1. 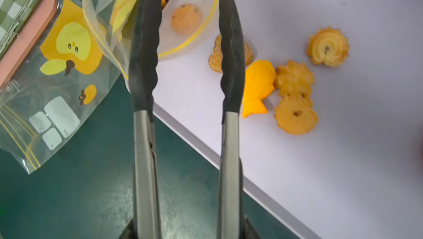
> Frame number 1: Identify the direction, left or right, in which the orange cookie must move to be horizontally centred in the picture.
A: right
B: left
B
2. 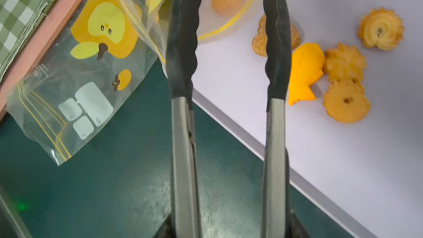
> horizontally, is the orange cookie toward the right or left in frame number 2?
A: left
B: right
B
